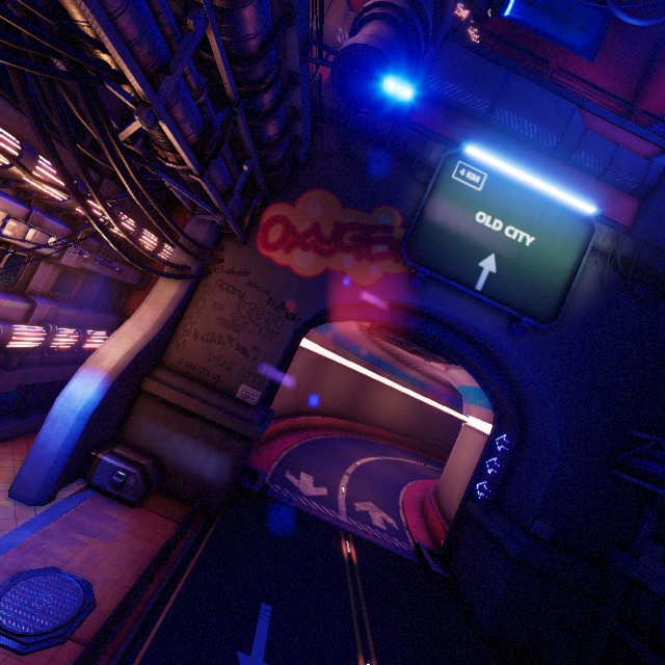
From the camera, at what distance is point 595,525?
49.1 feet

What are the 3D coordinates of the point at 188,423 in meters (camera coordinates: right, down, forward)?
(-5.96, 3.77, 13.77)

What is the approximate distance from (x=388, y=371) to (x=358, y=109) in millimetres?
37151

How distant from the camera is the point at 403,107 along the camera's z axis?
14055 mm

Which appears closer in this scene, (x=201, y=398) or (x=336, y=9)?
(x=201, y=398)

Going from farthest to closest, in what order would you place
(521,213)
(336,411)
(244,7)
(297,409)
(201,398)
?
(336,411) > (297,409) > (521,213) > (201,398) > (244,7)

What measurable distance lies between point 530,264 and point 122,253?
15442 millimetres

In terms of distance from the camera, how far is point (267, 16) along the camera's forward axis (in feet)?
24.8

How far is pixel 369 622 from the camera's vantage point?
12.0 m

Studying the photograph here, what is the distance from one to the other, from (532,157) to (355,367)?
95.9ft

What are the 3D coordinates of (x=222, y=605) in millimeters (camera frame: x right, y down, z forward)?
(-3287, 8177, 9969)

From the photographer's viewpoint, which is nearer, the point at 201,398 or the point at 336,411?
the point at 201,398

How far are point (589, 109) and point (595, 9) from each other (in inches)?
781

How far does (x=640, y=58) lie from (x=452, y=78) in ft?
79.6

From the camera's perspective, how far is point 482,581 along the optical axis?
604 inches

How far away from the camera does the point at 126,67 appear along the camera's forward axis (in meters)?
5.34

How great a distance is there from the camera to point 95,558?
9.33 metres

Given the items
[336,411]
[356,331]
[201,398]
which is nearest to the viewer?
[201,398]

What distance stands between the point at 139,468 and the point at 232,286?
7.85m

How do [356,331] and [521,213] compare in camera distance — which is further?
[356,331]

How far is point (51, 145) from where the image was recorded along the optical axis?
18.3 ft

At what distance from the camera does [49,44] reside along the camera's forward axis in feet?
14.9

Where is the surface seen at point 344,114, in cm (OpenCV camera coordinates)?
(53, -971, 1484)
